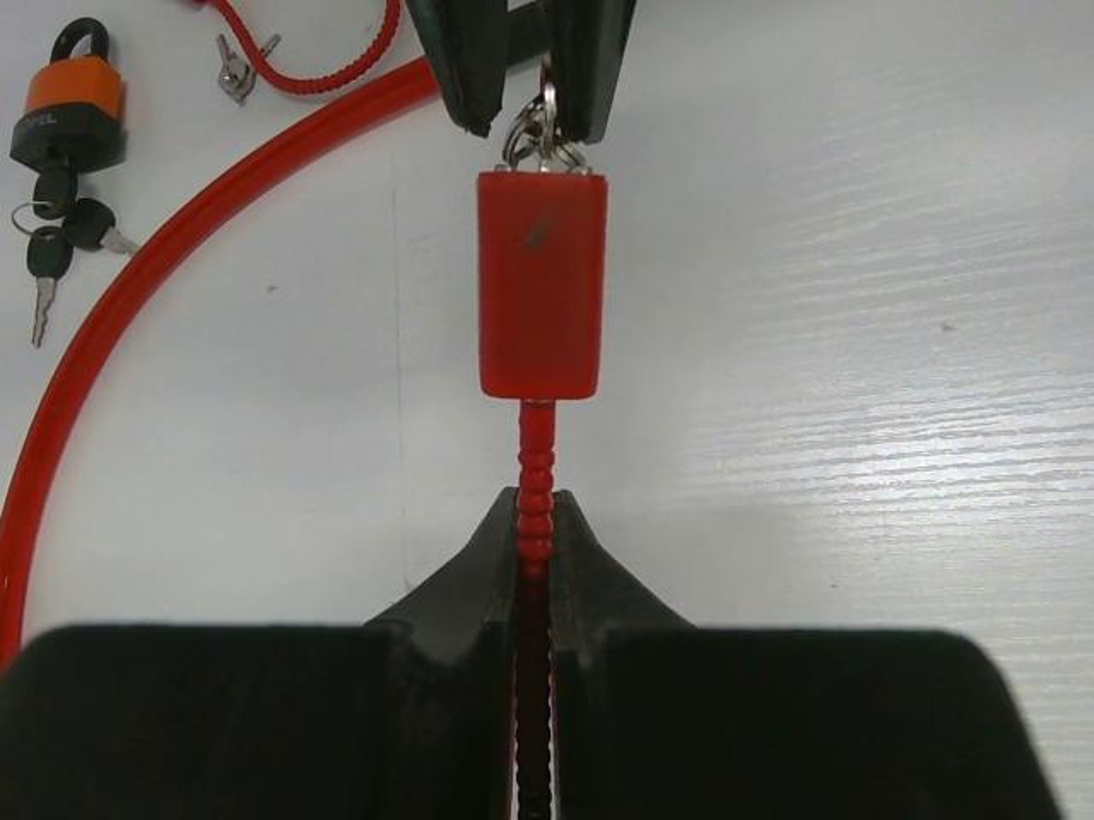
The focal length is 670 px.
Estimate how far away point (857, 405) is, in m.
0.187
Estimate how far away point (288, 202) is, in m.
0.261
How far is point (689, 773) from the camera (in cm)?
3.0
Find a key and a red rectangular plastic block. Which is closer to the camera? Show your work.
Key: at (89, 226), depth ≈ 28.7 cm
Red rectangular plastic block: at (541, 221), depth ≈ 8.6 cm
Compare the depths: 8.6 < 28.7
Closer to the camera: red rectangular plastic block
